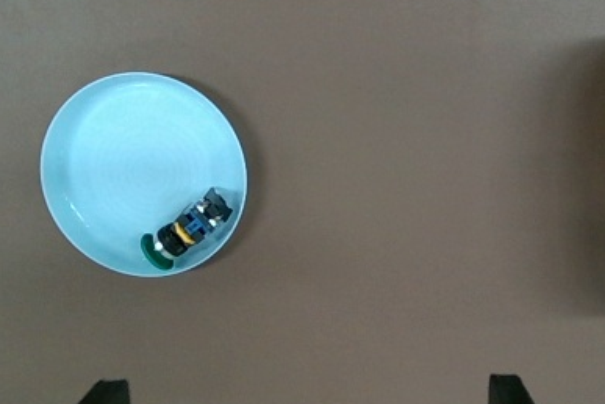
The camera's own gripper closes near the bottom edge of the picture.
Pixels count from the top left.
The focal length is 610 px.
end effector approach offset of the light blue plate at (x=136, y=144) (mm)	387
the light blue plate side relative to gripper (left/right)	left
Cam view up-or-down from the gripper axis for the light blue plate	up
